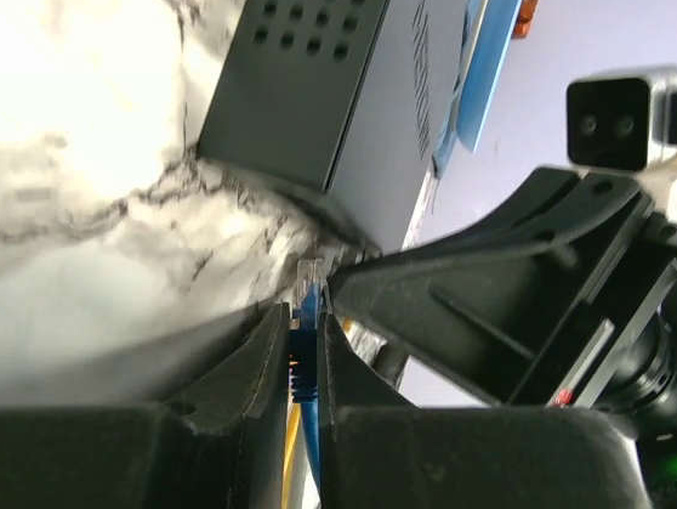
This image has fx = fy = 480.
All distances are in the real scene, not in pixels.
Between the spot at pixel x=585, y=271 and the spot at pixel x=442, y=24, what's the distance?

I'd say 10.1 cm.

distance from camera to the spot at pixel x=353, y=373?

About 9.1 cm.

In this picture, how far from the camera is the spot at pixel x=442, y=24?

Its depth is about 14.1 cm.

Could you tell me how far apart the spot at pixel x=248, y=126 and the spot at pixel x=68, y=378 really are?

That's roughly 4.9 cm.

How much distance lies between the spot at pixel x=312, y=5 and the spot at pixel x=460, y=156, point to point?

That's roughly 66.9 cm.

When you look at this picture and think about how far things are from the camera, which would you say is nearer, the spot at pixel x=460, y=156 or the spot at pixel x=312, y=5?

The spot at pixel x=312, y=5 is nearer.

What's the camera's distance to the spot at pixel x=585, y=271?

About 17.4 cm.

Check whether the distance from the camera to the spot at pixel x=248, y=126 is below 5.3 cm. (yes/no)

No.

